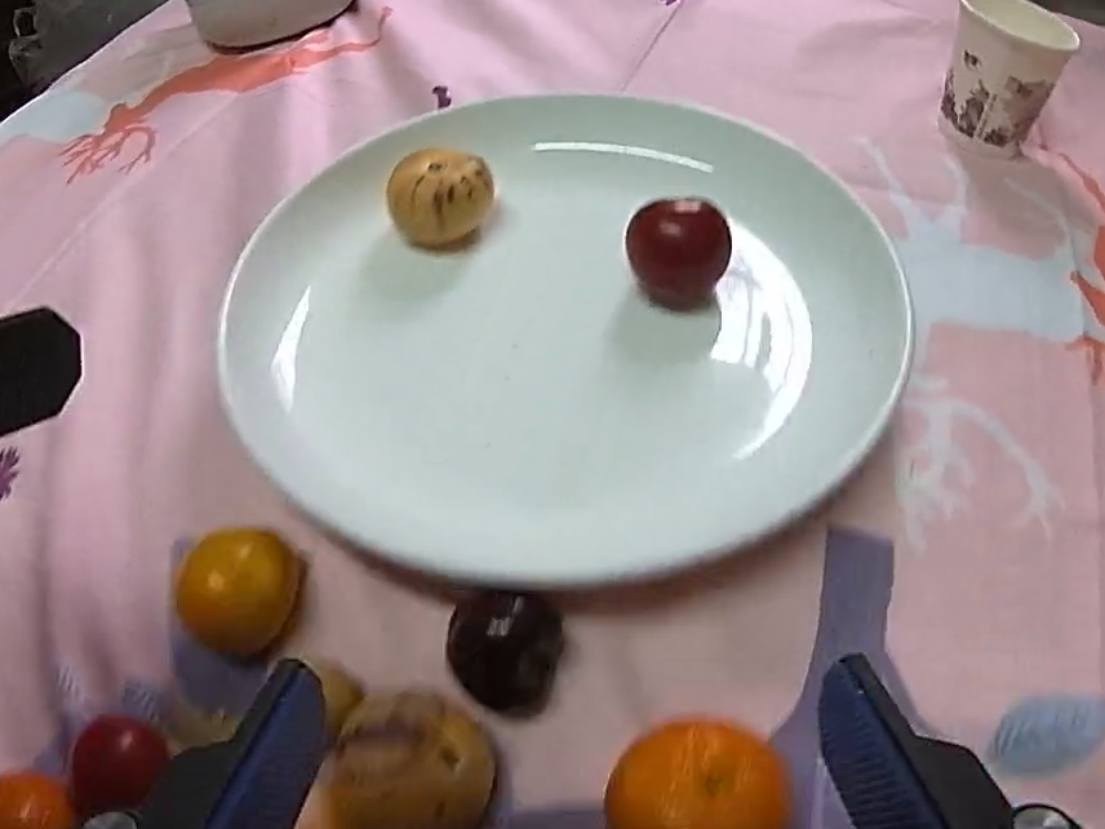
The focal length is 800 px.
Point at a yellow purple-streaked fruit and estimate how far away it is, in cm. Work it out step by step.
Location: (440, 198)
Endpoints: (386, 200), (495, 200)
Span in pixels = 495 - 386 = 109 px
Real span ~ 4.5 cm
Distance = focal length * real span / span in pixels = 800 * 4.5 / 109 = 33.0 cm
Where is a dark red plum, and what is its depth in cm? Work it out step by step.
Location: (679, 249)
Endpoints: (626, 255), (731, 255)
Span in pixels = 731 - 626 = 105 px
Real span ~ 3.9 cm
Distance = focal length * real span / span in pixels = 800 * 3.9 / 105 = 29.7 cm
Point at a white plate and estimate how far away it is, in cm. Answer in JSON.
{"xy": [460, 447], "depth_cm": 26.8}
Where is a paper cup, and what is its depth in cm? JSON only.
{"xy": [998, 81], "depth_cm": 33.9}
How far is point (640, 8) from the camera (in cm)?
48.1
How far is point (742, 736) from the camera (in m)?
0.181
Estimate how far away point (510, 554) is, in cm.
23.7
